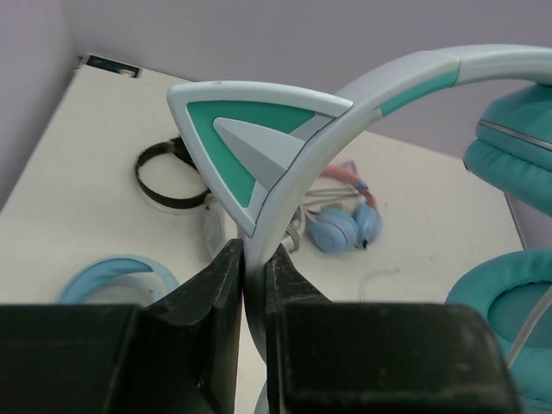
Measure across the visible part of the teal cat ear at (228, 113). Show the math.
Physical size ≈ 3.9 cm
Endpoints: (189, 83), (291, 162)
Size in pixels = sqrt((291 - 189)^2 + (162 - 83)^2) = 129 px
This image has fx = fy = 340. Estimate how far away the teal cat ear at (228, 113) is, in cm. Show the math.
Distance from the camera = focal length * physical size / size in pixels = 340 * 3.9 / 129 = 10.3 cm
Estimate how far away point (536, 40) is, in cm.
70.8
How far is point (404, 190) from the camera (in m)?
0.804
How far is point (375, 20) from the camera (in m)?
0.663
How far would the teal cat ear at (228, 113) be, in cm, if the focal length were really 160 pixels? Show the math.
Distance from the camera = focal length * physical size / size in pixels = 160 * 3.9 / 129 = 4.8 cm
